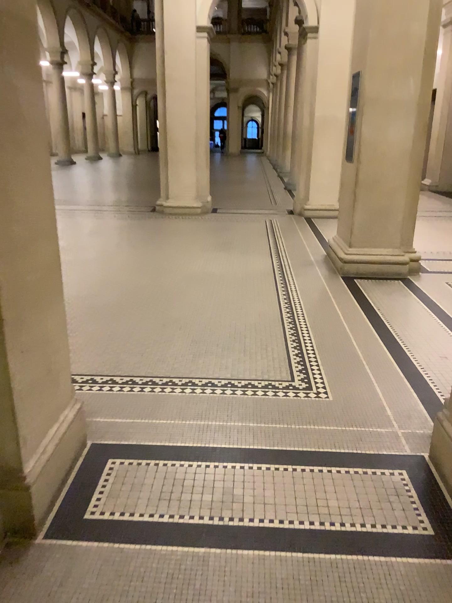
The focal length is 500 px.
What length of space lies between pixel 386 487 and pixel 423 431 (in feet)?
1.73

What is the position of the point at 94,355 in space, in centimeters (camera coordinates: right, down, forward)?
(-90, 42, 342)

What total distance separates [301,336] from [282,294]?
0.95 m

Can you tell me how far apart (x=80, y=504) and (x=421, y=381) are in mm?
2114

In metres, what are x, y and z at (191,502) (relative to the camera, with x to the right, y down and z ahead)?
(-0.14, 0.86, 2.09)

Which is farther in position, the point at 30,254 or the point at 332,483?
the point at 332,483

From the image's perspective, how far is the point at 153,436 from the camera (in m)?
2.53

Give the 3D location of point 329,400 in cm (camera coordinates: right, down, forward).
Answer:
(60, 61, 289)

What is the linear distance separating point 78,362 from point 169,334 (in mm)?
749

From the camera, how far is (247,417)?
2.71 m

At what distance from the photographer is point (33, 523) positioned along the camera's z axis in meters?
1.89

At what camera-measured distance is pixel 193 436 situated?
2.54 meters

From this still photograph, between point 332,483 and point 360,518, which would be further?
point 332,483

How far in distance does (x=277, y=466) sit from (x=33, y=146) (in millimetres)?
1704

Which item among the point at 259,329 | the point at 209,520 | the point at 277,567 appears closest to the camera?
the point at 277,567

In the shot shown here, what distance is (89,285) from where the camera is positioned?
192 inches

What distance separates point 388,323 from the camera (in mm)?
4062

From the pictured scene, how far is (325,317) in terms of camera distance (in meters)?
4.12

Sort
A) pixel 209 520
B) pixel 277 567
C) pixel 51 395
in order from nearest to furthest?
pixel 277 567, pixel 209 520, pixel 51 395

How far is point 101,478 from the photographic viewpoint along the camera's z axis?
7.24ft

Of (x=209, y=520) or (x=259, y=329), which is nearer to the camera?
(x=209, y=520)

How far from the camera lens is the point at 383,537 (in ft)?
6.23

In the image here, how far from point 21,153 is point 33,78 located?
0.29 meters
